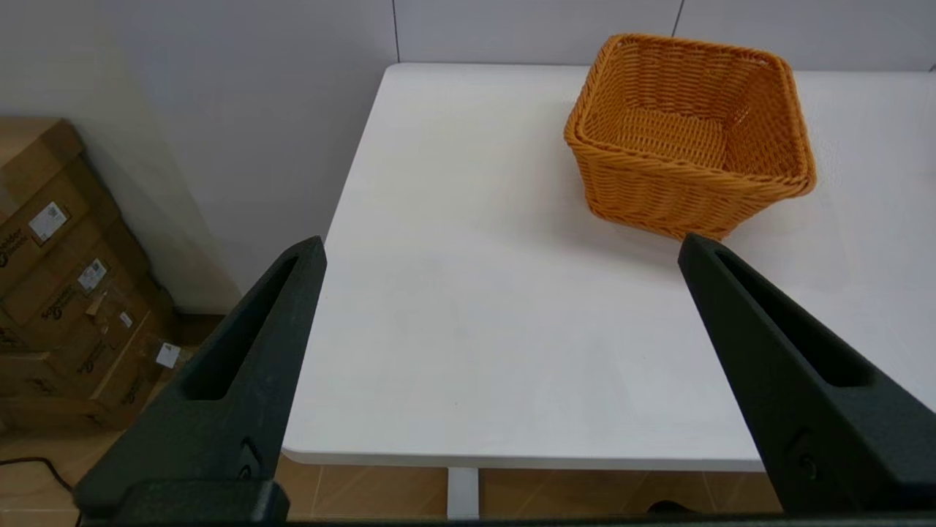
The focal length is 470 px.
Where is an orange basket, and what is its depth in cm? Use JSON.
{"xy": [691, 135], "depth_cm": 54.4}
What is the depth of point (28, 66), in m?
0.750
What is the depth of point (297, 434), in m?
0.296
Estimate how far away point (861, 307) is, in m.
0.378
